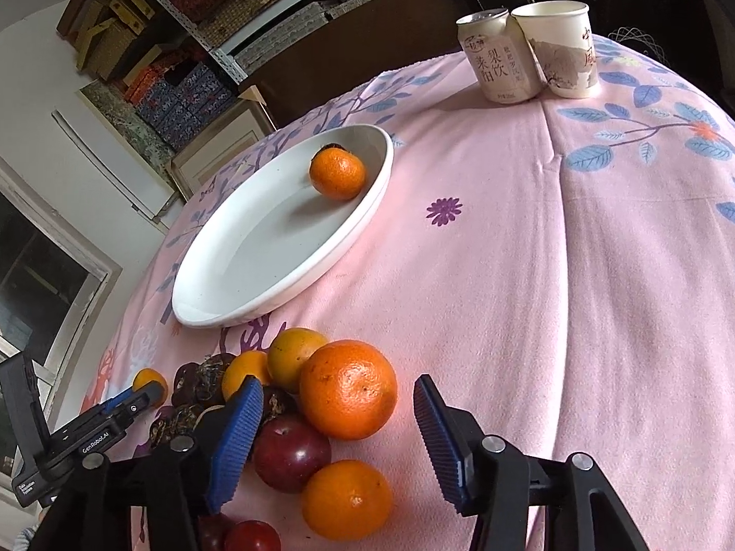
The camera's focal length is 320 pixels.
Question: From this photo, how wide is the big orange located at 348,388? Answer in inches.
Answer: 1.7 inches

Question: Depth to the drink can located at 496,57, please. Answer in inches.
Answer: 7.6 inches

